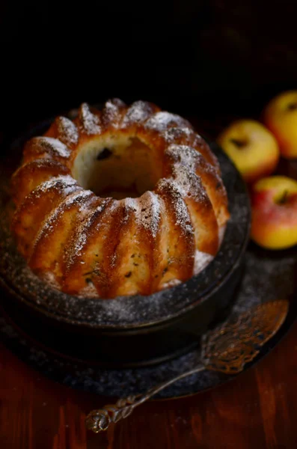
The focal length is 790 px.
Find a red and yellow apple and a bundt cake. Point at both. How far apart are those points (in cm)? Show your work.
Red and yellow apple: pixel (250, 148), depth: about 87.3 cm
Bundt cake: pixel (117, 202), depth: about 70.3 cm
Offset across the image: about 15.5 cm
Depth offset = 87.3 - 70.3 = 17.0 cm
Distance = sqrt(offset across the image^2 + depth offset^2) = sqrt(15.5^2 + 17.0^2) = 23.0 cm
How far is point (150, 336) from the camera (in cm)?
71.4
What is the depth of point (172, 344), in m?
0.740
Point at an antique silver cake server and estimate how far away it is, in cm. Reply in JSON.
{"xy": [214, 355], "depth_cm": 75.2}
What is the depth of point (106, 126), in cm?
75.2
